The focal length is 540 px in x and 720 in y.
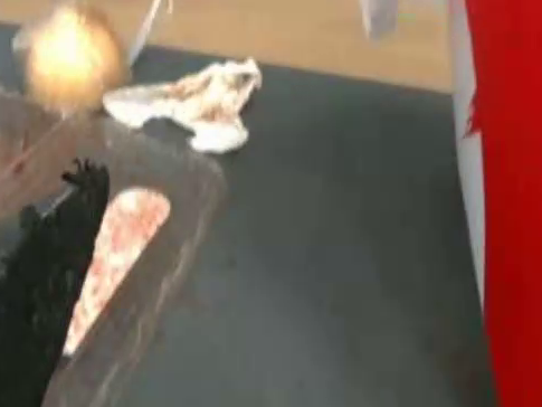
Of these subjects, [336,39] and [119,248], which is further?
[336,39]

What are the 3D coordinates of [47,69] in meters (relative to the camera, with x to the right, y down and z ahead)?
(-0.180, -0.081, 0.440)

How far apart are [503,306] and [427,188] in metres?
0.187

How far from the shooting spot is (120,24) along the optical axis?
0.618 metres

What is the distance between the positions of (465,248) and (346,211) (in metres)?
0.082

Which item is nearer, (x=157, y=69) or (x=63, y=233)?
(x=63, y=233)

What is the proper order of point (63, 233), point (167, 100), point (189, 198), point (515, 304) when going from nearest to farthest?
point (63, 233) < point (515, 304) < point (189, 198) < point (167, 100)

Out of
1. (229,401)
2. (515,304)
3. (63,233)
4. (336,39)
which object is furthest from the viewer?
(336,39)

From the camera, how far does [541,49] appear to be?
179 mm

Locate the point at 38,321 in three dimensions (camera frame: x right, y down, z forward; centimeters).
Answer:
(-4.1, 1.5, 9.6)

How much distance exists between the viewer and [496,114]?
208mm

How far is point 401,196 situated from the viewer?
1.296ft

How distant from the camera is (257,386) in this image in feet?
0.918

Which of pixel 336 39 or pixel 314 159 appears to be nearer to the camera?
pixel 314 159

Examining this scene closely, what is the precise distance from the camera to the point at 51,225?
102 millimetres

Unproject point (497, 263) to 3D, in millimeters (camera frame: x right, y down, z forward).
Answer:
(94, 18, 222)

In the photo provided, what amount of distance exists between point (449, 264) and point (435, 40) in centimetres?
32.1

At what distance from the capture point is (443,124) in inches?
18.56

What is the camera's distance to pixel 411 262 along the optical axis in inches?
13.63

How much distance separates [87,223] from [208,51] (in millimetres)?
469

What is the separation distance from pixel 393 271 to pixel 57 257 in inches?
10.47

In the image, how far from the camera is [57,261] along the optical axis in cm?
10.4

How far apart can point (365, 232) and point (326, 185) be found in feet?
0.159
